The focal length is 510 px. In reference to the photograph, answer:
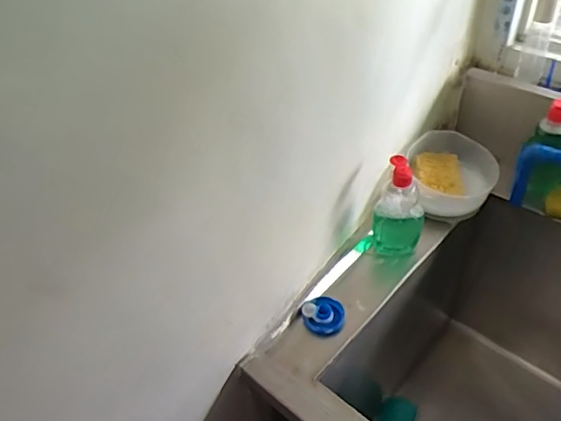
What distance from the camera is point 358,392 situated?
844 millimetres

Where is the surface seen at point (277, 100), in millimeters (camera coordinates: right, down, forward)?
(-4, -115, 537)

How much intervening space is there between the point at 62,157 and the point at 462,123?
2.563 feet

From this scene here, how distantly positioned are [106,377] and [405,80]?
0.56 metres

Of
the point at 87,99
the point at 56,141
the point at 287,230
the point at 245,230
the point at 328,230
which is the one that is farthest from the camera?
the point at 328,230

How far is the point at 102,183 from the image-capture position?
34.8 centimetres

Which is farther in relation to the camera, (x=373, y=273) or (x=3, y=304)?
(x=373, y=273)

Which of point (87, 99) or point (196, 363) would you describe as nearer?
point (87, 99)

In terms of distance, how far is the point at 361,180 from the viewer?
0.77m

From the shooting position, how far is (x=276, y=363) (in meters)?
0.65

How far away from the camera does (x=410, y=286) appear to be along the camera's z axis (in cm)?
78.3

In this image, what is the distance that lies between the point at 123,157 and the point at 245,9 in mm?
207

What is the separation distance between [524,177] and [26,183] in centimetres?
73.4

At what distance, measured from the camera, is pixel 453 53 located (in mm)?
860

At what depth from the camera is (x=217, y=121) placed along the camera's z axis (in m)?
0.48

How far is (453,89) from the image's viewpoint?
2.951ft

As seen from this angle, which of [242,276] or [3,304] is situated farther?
[242,276]

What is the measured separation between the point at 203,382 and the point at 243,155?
0.28 m

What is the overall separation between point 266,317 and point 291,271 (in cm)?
7.0

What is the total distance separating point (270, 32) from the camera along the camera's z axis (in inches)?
19.87

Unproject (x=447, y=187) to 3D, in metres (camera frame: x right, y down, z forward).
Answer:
(0.261, -0.036, 0.812)

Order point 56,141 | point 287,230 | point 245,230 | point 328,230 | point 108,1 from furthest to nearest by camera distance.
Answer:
1. point 328,230
2. point 287,230
3. point 245,230
4. point 108,1
5. point 56,141

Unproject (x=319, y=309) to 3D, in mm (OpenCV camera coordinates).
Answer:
(54, 136, 708)
